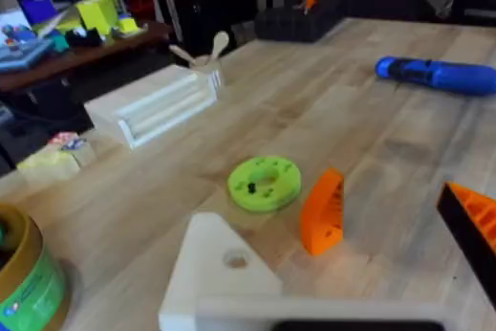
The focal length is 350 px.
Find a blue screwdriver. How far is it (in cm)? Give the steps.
Pixel: (441, 75)
Opposite edges: (443, 91), (446, 61)
Size in the image = sqrt((446 - 443)^2 + (91 - 61)^2) = 30 px
Real size ≈ 4.8 cm
Distance = focal length * real size / size in the image = 350 * 4.8 / 30 = 56.0 cm
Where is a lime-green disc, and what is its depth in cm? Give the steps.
Pixel: (265, 182)
Opposite edges: (226, 184), (300, 184)
Size in the image = 300 - 226 = 74 px
Real size ≈ 9.1 cm
Distance = focal length * real size / size in the image = 350 * 9.1 / 74 = 43.0 cm
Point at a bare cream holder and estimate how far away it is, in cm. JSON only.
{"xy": [217, 273], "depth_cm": 10.3}
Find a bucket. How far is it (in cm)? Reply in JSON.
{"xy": [20, 288], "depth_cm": 26.7}
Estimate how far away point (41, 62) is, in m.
1.321
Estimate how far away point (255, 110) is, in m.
0.611
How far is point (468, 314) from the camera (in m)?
0.293
